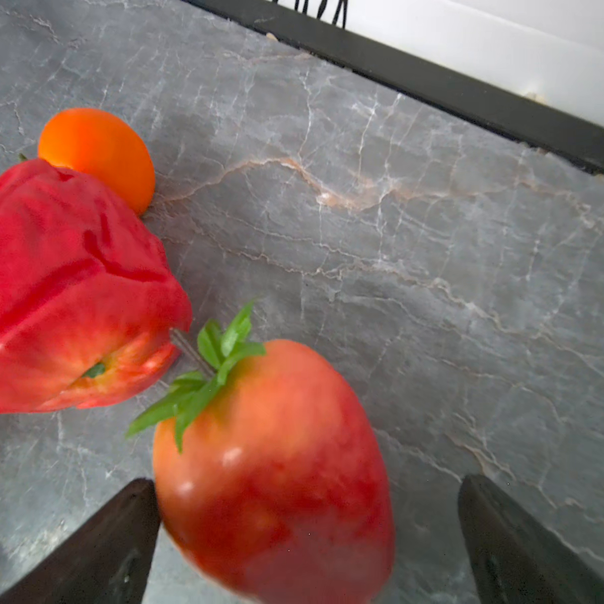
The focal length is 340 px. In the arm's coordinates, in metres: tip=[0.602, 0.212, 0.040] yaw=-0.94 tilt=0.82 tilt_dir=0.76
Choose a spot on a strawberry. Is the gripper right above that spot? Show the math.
Strawberry: pixel (269, 419)
Where the gripper would land: (310, 493)
Gap right in the picture: about -0.007 m
Gap up in the picture: about 0.018 m
Picture right, in the arm's axes = (cos(yaw), sin(yaw)) = (cos(-0.94), sin(-0.94)) = (0.590, -0.808)
Picture up, in the arm's axes = (-sin(yaw), cos(yaw)) = (0.808, 0.590)
Move = gap right * picture right + gap up * picture up = -0.007 * (0.590, -0.808) + 0.018 * (0.808, 0.590) = (0.010, 0.016) m
New position = tip + move = (0.602, 0.212) + (0.010, 0.016) = (0.612, 0.228) m
Distance to move = sqrt(0.010^2 + 0.016^2) = 0.019 m
Lined up (within 0.02 m)? 0.019 < 0.02, so yes
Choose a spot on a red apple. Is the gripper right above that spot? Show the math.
Red apple: pixel (44, 293)
Where the gripper would land: (310, 493)
Gap right in the picture: about -0.064 m
Gap up in the picture: about 0.045 m
Picture right, in the arm's axes = (cos(yaw), sin(yaw)) = (cos(-0.94), sin(-0.94)) = (0.590, -0.808)
Picture up, in the arm's axes = (-sin(yaw), cos(yaw)) = (0.808, 0.590)
Move = gap right * picture right + gap up * picture up = -0.064 * (0.590, -0.808) + 0.045 * (0.808, 0.590) = (-0.001, 0.078) m
New position = tip + move = (0.602, 0.212) + (-0.001, 0.078) = (0.601, 0.290) m
Distance to move = sqrt((-0.001)^2 + 0.078^2) = 0.078 m
Lined up (within 0.02 m)? 0.078 >= 0.02, so no
